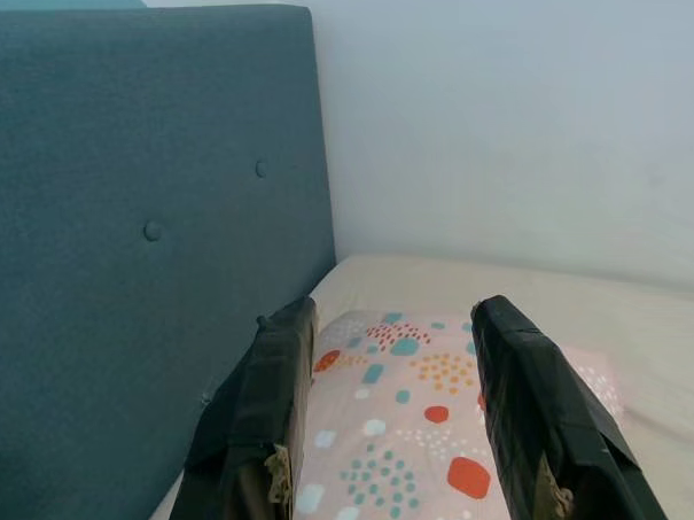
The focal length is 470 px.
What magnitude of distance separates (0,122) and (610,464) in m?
0.41

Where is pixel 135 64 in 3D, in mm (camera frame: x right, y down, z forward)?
(-191, -176, 418)

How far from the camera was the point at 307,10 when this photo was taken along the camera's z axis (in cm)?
76.2

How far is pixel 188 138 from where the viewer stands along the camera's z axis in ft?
1.60

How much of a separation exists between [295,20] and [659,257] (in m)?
0.71

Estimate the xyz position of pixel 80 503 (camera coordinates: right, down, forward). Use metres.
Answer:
(-0.250, 0.229, 0.437)

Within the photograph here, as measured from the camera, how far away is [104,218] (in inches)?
16.25

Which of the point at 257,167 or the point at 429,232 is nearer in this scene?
the point at 257,167

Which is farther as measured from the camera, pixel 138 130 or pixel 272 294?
pixel 272 294

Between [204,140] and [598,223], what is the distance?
25.79 inches

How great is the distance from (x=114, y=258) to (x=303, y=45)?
17.19 inches

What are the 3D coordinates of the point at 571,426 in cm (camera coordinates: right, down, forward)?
(3.2, 2.3, 6.5)

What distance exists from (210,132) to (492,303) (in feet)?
1.58

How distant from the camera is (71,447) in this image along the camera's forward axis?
41.8 centimetres

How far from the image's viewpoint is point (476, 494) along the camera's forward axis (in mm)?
313

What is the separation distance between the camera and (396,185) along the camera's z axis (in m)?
0.88

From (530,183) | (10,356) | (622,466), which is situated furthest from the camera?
(530,183)

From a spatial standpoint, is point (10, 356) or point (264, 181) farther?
point (264, 181)

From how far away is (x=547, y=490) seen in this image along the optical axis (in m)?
0.07

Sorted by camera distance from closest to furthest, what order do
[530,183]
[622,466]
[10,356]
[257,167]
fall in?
[622,466], [10,356], [257,167], [530,183]

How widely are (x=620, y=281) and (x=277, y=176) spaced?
622 mm

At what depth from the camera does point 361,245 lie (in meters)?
0.96

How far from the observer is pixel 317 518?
303mm
